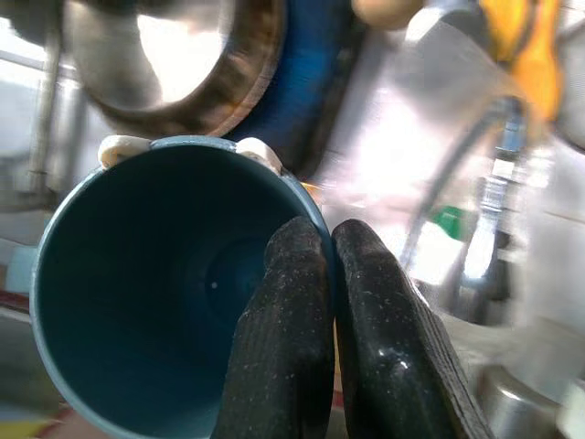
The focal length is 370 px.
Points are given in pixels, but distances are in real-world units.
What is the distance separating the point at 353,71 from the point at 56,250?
42.9 centimetres

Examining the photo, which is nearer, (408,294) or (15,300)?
(408,294)

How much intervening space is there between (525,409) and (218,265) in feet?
1.45

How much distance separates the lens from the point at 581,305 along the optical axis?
1.589ft

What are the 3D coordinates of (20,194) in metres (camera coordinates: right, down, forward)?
(-0.338, -0.024, 0.450)

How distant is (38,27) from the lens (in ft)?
1.57

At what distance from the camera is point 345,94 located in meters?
0.47

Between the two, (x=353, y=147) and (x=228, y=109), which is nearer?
(x=228, y=109)

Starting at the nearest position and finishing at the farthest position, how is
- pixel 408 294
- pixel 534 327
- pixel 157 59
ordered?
pixel 408 294, pixel 157 59, pixel 534 327

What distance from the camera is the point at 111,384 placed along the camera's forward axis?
0.344 ft

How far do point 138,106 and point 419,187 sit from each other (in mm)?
345

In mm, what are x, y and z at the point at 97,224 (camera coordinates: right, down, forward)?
(-64, 4, 119)

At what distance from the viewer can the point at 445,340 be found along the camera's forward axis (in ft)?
0.20

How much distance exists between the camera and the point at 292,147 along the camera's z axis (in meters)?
0.44

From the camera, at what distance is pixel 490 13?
39.8 cm

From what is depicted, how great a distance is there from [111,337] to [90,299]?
0.047 feet

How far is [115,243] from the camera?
0.426 ft
